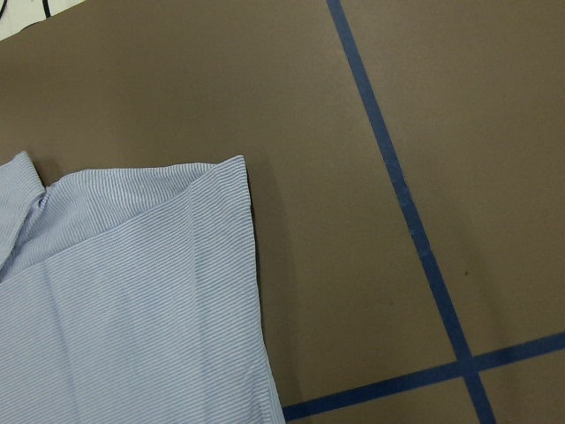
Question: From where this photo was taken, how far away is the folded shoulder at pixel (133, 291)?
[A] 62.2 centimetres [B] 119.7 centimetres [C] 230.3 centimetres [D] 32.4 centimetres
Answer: D

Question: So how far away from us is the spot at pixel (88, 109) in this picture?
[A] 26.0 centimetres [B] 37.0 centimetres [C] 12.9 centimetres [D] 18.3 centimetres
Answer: B

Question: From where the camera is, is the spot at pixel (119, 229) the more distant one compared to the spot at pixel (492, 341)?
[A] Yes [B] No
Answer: A

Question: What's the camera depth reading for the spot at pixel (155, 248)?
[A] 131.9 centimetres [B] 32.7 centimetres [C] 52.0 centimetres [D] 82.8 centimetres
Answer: B

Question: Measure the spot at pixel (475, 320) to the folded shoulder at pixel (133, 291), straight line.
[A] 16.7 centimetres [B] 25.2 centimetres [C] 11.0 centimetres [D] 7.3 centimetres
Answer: B

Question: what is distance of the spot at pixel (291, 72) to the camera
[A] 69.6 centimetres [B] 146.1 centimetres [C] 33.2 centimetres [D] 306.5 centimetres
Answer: C

